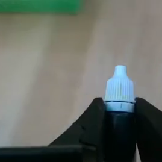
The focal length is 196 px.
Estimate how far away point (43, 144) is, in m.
0.172
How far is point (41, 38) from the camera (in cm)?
20.9
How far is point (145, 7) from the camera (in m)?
0.220
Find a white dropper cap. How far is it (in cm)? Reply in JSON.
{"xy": [120, 83], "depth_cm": 9.9}
